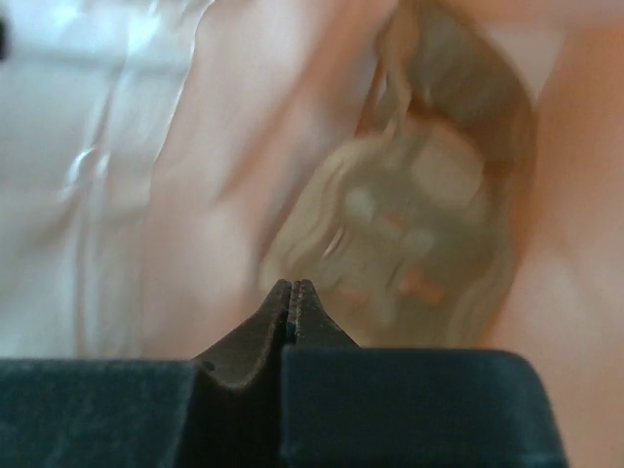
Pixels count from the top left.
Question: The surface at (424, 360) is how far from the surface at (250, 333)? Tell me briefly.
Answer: They're about 6.8 cm apart.

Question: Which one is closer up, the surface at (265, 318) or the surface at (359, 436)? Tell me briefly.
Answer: Should be the surface at (359, 436).

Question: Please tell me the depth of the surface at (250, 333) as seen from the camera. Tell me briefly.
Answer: Estimated at 9.5 cm.

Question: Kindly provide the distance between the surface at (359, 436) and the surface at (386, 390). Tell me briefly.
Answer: It's about 0.4 cm.

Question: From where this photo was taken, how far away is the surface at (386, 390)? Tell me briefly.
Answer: 3.2 cm.

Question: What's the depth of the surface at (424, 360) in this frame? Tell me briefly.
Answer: Somewhere near 3.3 cm.

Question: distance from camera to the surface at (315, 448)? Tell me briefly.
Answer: 2.9 cm.

